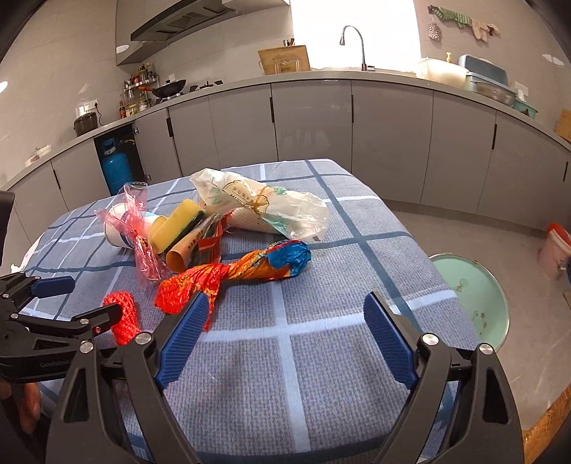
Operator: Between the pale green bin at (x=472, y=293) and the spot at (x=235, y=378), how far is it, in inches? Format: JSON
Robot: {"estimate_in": 18.4}
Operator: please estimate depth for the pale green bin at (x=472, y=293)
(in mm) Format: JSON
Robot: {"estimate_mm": 329}
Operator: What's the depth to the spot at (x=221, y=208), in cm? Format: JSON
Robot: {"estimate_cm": 25.7}
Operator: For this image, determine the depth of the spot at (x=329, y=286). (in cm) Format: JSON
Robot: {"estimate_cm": 20.3}
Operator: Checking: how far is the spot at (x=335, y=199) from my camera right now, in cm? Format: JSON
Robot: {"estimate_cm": 34.2}
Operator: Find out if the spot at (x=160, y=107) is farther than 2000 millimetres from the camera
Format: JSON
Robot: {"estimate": false}
